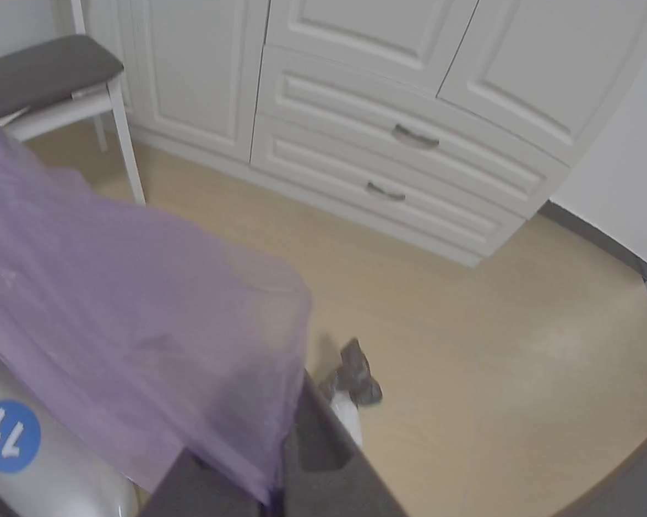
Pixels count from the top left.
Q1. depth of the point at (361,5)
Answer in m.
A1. approx. 0.428 m

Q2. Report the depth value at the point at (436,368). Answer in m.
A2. approx. 0.713 m

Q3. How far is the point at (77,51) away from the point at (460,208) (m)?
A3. approx. 1.016 m

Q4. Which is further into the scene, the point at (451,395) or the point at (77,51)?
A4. the point at (451,395)

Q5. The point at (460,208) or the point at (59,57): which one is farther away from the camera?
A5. the point at (460,208)

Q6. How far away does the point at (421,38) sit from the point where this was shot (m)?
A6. approx. 0.458 m

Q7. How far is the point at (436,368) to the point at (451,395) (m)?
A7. approx. 0.079 m

